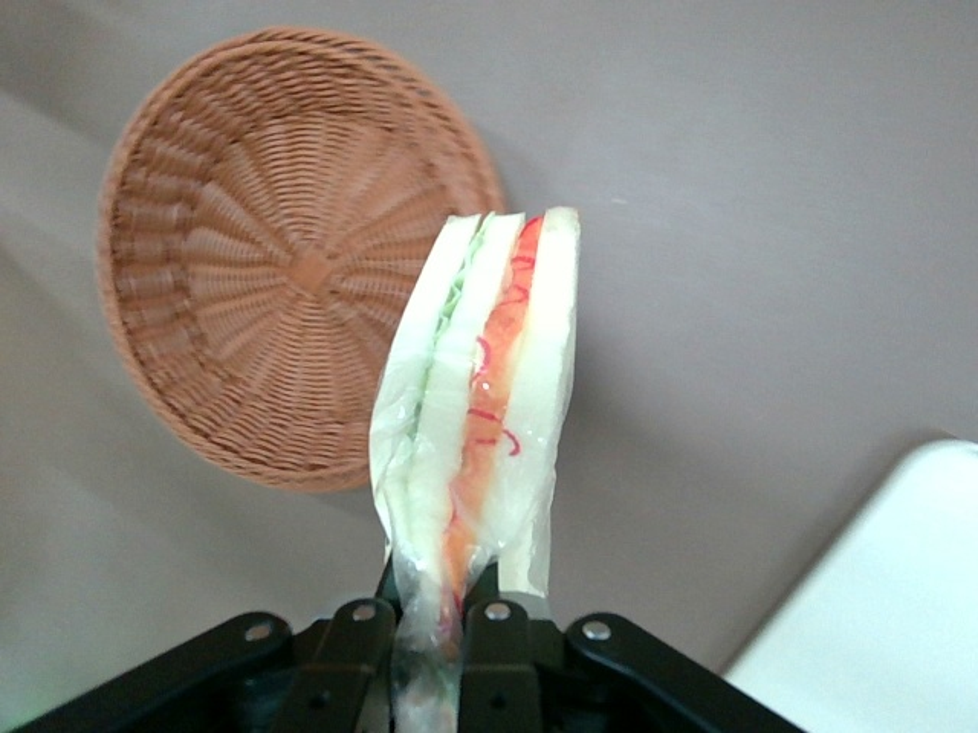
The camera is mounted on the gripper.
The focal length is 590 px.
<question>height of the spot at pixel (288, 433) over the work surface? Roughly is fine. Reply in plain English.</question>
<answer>It's 1 inch up.</answer>
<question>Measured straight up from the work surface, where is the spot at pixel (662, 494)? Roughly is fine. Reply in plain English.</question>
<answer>Its height is 0 inches.</answer>
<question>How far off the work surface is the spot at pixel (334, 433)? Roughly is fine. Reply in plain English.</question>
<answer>It's 1 inch up.</answer>
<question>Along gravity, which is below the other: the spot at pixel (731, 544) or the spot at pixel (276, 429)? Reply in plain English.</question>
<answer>It's the spot at pixel (731, 544).</answer>
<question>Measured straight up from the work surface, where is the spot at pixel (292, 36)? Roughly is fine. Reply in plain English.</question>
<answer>Its height is 2 inches.</answer>
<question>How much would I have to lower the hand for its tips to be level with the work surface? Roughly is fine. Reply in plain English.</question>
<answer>The tips are 10 inches up.</answer>
